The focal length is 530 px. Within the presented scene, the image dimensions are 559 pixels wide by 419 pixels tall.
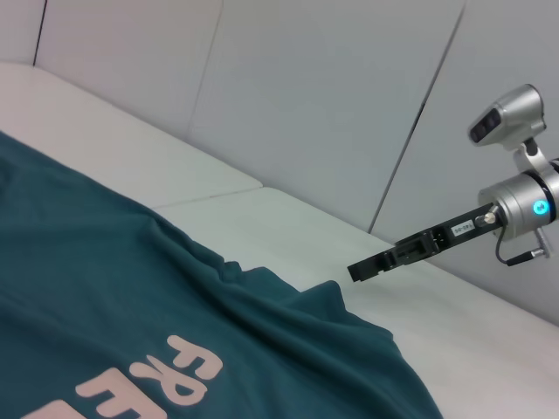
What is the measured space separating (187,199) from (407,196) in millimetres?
333

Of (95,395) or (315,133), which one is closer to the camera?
(95,395)

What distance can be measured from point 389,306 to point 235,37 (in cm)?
53.0

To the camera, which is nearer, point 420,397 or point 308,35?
point 420,397

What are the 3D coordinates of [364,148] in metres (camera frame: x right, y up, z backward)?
(0.141, 0.100, -0.823)

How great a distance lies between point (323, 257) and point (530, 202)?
25.2cm

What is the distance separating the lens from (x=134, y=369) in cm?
34.9

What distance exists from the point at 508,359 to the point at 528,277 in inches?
8.21

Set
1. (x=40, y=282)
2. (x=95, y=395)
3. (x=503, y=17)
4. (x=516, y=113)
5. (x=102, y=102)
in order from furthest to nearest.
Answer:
1. (x=102, y=102)
2. (x=503, y=17)
3. (x=516, y=113)
4. (x=40, y=282)
5. (x=95, y=395)

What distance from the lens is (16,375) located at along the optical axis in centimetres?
31.5

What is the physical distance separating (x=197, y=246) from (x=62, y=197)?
155 mm

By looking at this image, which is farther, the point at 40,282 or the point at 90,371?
the point at 40,282

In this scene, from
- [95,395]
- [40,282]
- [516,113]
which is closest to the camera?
[95,395]

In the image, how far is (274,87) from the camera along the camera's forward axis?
87.4 centimetres

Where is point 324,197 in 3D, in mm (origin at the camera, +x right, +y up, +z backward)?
(83, 25, -868)

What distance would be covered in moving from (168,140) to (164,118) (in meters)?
0.071

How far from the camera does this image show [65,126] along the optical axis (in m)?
0.799

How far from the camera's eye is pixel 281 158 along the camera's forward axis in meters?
0.890

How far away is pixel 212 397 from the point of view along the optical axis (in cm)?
35.6

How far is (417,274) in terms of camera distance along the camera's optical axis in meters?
0.740

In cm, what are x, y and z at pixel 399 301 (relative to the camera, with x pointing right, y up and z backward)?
(14.8, -10.4, -62.8)

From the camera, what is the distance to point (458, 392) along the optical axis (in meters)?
0.480

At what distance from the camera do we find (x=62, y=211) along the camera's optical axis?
1.731 feet
